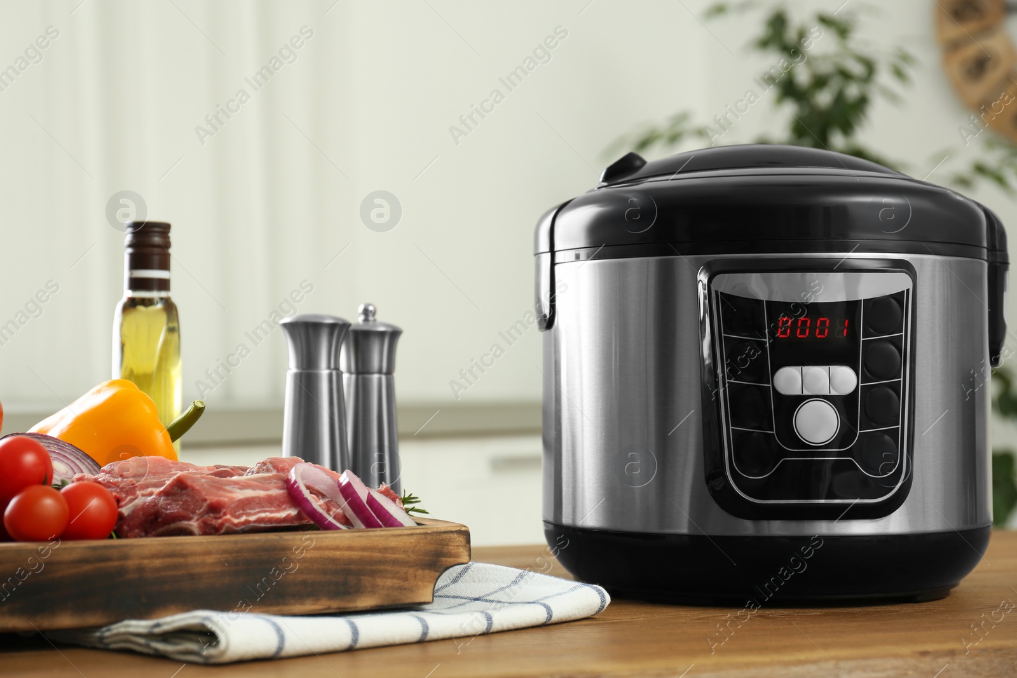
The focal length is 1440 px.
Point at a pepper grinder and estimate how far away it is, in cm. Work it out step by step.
Location: (371, 400)
Endpoints: (367, 304), (375, 485)
Span in the image = sqrt((375 - 367)**2 + (485 - 304)**2) = 181 px
Physical span ~ 13.8 cm
Depth = focal length * physical span / span in the image = 1440 * 13.8 / 181 = 109.8 cm
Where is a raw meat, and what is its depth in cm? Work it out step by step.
Location: (201, 497)
Endpoints: (74, 479), (339, 508)
Span in the image = sqrt((339 - 74)**2 + (508 - 479)**2) = 267 px
Physical span ~ 15.5 cm
Depth = focal length * physical span / span in the image = 1440 * 15.5 / 267 = 83.6 cm
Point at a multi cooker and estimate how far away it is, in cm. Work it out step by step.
Location: (768, 376)
Endpoints: (544, 352), (988, 405)
Span in the image = sqrt((988 - 544)**2 + (405 - 352)**2) = 447 px
Physical span ~ 28.1 cm
Depth = focal length * physical span / span in the image = 1440 * 28.1 / 447 = 90.5 cm
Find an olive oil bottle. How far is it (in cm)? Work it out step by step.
Location: (147, 319)
Endpoints: (142, 222), (178, 449)
Span in the image = sqrt((178 - 142)**2 + (449 - 222)**2) = 230 px
Physical span ~ 18.0 cm
Depth = focal length * physical span / span in the image = 1440 * 18.0 / 230 = 112.7 cm
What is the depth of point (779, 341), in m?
0.895
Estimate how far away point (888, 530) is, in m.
0.889
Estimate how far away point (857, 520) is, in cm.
88.8
